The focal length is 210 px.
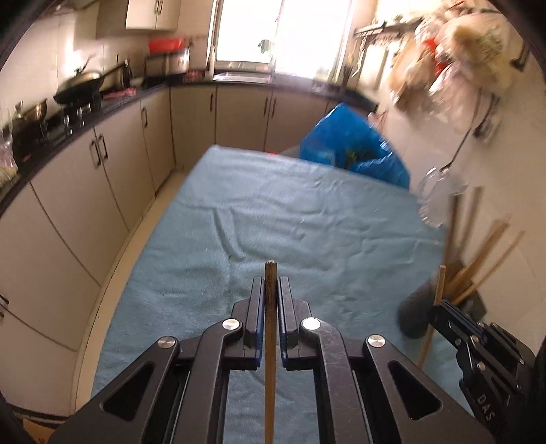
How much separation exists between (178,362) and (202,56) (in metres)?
2.06

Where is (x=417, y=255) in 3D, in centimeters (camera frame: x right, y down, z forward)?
(30.9, 5.7, 36.0)

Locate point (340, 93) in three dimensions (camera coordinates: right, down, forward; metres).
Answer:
(0.543, -1.050, 1.323)

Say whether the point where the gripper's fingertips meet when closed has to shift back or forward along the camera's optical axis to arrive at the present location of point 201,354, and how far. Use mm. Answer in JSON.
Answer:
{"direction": "back", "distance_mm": 69}

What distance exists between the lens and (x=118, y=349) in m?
0.17

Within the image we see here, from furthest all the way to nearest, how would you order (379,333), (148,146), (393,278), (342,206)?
(148,146) > (342,206) > (393,278) > (379,333)

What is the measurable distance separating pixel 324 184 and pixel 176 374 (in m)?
0.47

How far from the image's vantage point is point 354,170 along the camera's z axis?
591 millimetres

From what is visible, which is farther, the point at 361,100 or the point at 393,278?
the point at 361,100

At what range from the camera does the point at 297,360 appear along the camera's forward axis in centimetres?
6.8

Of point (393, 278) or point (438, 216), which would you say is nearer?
point (393, 278)

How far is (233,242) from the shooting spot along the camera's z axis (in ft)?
1.04

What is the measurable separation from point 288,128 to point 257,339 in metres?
1.45

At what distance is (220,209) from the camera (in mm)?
362

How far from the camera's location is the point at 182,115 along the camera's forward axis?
4.152 feet

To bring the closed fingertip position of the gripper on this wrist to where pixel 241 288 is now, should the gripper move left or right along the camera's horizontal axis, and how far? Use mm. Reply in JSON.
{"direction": "left", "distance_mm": 39}

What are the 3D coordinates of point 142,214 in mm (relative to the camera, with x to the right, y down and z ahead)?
(-857, -96, 1213)

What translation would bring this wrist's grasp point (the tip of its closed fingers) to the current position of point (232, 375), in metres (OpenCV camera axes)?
(-0.042, 0.129, 0.059)

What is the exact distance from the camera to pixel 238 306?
9.9 centimetres

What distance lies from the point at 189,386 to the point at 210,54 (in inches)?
76.45

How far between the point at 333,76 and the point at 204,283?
6.483 feet

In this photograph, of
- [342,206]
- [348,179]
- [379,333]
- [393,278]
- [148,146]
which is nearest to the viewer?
[379,333]

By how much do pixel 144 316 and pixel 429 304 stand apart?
1.201 ft

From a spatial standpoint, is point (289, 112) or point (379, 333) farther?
point (289, 112)

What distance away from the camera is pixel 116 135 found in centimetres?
75.5

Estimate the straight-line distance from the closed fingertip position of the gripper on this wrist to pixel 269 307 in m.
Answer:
0.02

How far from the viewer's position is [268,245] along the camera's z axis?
32.6cm
